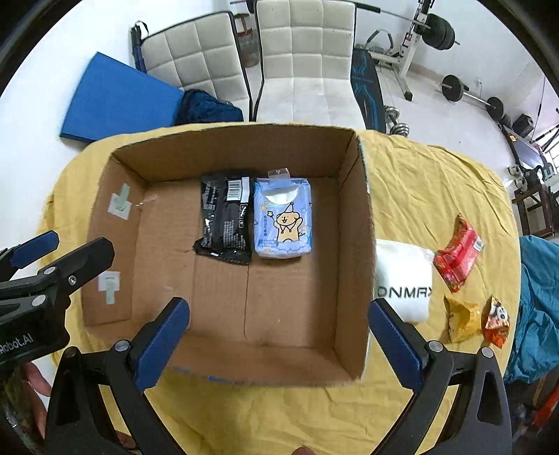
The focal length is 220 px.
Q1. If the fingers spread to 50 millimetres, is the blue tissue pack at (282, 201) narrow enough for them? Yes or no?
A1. No.

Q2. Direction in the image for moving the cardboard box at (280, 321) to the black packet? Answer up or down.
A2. up

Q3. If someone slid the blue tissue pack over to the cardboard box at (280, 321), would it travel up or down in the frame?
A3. down

